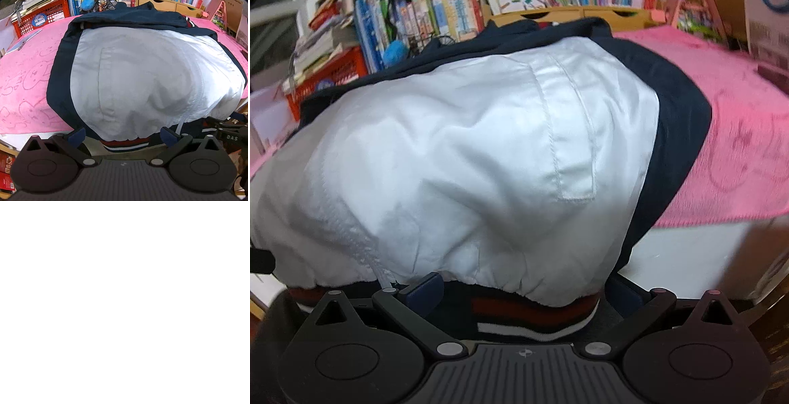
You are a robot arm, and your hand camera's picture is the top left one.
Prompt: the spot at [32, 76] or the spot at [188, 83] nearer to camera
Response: The spot at [188, 83].

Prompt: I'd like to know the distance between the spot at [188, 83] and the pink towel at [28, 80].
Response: 10.5 in.

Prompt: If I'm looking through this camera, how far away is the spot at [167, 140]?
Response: 4.3 in.

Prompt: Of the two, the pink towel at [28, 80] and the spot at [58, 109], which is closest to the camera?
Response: The spot at [58, 109].

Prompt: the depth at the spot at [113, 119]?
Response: 5.3 in.

